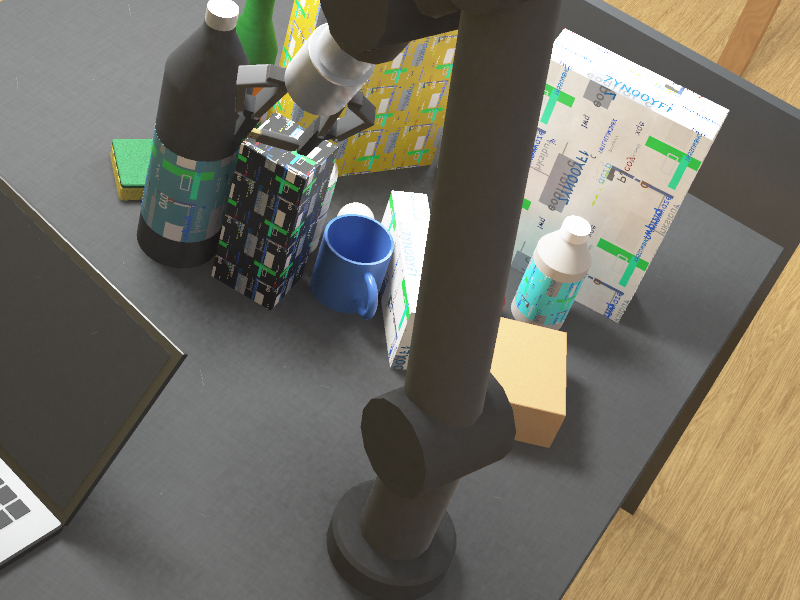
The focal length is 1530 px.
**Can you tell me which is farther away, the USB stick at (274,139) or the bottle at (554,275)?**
the bottle

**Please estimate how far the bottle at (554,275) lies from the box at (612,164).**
0.13 m

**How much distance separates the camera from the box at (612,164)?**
1.60 m

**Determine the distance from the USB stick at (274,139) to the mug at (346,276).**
0.25 m

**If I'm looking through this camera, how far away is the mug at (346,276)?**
1.60 m

